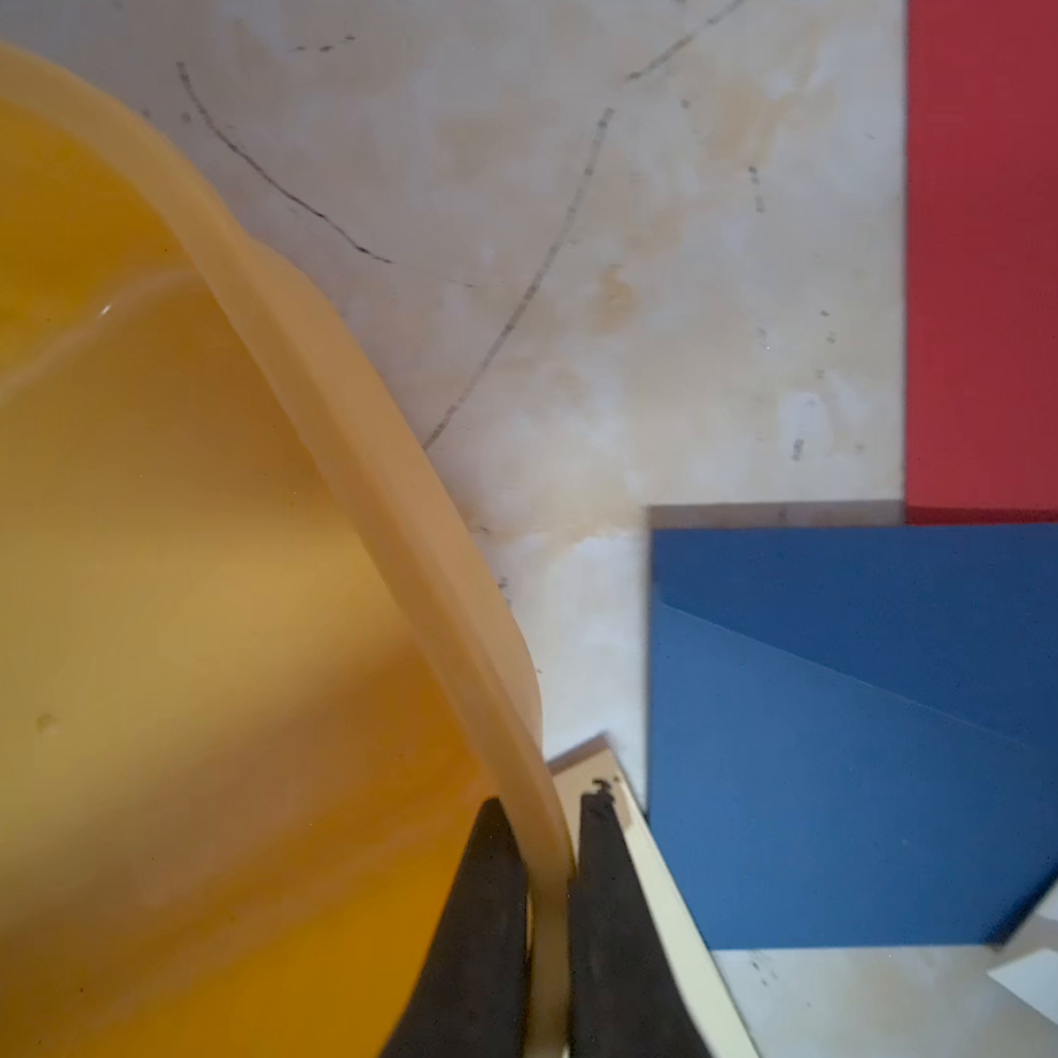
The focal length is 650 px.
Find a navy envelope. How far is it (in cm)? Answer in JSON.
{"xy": [920, 697], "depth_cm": 16.1}
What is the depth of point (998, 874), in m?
0.17
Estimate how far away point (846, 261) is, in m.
0.15
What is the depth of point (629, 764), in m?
0.17
